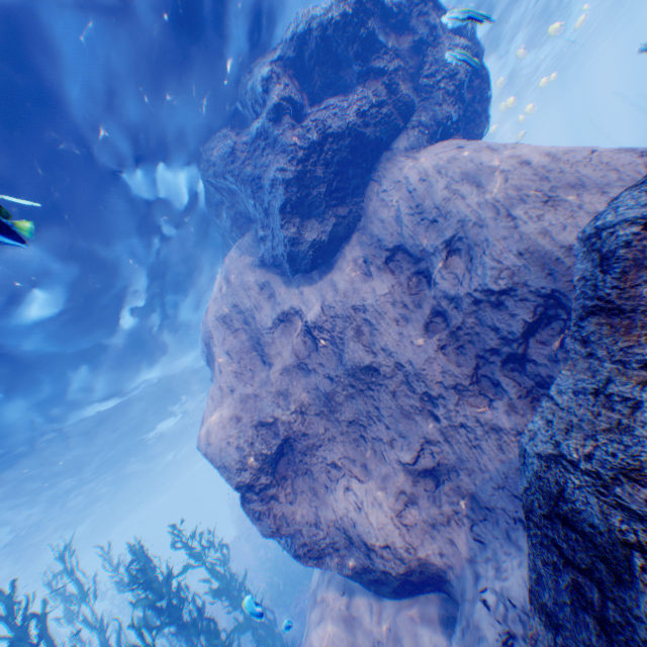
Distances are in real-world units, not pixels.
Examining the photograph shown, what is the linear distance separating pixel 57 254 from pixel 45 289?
115 cm

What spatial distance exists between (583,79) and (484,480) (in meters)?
75.8

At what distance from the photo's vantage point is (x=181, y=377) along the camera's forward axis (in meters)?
19.8

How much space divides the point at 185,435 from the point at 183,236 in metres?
28.0

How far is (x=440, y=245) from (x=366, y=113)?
318cm

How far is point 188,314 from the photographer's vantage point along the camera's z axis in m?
14.5

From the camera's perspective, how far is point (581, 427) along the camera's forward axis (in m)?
2.33

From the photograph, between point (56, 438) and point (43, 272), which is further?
point (56, 438)

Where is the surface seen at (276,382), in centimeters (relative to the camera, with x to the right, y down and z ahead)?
(-104, 131, 717)

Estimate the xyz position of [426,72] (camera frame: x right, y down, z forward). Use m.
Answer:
(2.18, -5.33, 6.87)

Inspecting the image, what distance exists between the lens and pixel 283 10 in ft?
23.9

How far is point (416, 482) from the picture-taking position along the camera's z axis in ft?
18.8

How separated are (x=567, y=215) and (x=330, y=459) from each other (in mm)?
5681

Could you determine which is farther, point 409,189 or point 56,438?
point 56,438

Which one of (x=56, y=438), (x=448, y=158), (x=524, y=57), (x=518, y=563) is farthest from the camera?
(x=524, y=57)

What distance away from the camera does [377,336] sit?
6.36 m

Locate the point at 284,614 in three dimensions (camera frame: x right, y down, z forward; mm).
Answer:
(-1870, 13961, 15539)

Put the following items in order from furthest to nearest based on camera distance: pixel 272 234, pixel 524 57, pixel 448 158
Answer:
pixel 524 57, pixel 272 234, pixel 448 158

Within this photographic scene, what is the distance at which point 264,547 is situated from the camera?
74.1ft

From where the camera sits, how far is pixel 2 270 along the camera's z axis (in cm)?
701

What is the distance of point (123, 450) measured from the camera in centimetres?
2202

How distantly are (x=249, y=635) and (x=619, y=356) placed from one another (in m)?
21.8

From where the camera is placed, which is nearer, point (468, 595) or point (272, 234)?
point (468, 595)
